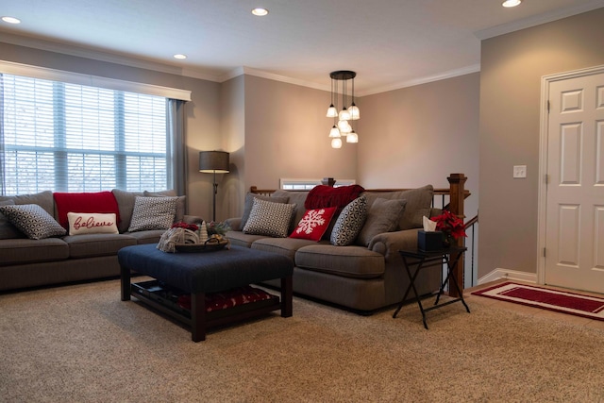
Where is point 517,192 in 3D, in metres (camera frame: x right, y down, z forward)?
(2.10, -0.09, 4.13)

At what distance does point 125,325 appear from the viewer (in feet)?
9.37

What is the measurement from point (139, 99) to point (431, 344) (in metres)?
4.62

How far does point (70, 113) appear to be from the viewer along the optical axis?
4906mm

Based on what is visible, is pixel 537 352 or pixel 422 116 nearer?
pixel 537 352

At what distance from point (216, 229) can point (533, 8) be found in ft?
11.0

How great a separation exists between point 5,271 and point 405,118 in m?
5.28

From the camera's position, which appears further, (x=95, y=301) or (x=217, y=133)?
(x=217, y=133)

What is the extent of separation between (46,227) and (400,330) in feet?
11.2

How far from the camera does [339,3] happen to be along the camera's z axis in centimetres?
370

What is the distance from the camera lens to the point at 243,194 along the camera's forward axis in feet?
18.9

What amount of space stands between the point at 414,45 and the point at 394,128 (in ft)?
6.17

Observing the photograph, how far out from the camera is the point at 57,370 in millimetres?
2146

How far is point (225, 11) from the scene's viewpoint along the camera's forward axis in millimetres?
3869

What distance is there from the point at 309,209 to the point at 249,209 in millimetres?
884

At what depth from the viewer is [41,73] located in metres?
4.60

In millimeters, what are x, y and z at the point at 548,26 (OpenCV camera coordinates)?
(2273, -1608, 3910)

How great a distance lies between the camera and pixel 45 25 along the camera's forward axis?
421 cm

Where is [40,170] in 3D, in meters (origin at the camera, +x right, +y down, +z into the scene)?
(-2.92, -0.35, 4.73)

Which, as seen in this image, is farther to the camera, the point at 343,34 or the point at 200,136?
the point at 200,136

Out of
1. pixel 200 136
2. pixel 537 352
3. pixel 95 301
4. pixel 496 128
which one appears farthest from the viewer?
pixel 200 136

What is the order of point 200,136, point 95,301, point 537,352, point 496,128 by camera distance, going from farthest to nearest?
1. point 200,136
2. point 496,128
3. point 95,301
4. point 537,352

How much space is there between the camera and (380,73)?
5.89 meters
